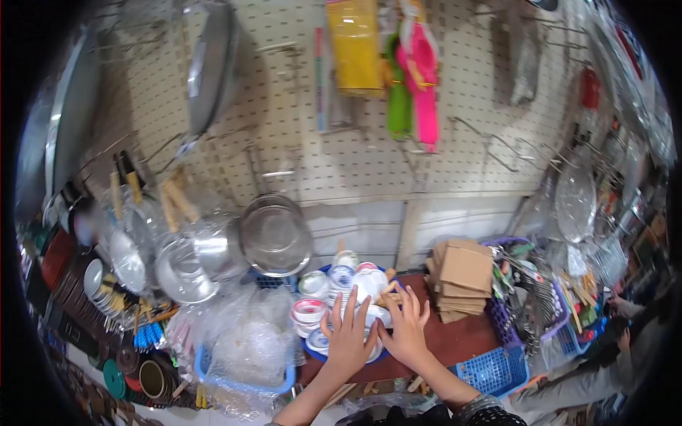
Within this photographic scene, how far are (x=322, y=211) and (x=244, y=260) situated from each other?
10.49 inches

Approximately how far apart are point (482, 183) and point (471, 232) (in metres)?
0.29

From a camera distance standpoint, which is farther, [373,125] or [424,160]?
[424,160]

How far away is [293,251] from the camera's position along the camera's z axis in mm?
522

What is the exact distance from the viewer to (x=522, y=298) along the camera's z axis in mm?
466

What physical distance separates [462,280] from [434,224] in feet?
0.82

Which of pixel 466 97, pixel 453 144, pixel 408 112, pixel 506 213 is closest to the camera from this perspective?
pixel 408 112

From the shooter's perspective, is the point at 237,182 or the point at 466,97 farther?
the point at 237,182

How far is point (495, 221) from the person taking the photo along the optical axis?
74.9 cm

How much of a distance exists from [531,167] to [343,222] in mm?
648

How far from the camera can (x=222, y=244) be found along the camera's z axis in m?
0.42

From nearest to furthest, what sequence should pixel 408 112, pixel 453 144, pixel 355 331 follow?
pixel 408 112
pixel 355 331
pixel 453 144

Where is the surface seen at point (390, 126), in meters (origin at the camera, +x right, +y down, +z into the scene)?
(0.068, -0.146, 0.339)

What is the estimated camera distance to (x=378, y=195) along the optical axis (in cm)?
56.8

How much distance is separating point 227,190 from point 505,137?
2.484ft

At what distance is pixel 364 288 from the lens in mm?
541

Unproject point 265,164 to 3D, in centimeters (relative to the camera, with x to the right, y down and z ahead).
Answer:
(-19.7, -11.7, 47.7)

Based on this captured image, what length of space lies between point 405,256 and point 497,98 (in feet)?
1.97

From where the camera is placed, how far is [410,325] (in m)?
0.36

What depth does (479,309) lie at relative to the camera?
56.1 centimetres

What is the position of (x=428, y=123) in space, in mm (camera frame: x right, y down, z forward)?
(116, -135, 287)

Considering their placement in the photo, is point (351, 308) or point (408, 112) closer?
point (408, 112)

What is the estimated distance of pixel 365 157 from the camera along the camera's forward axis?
49.3 cm
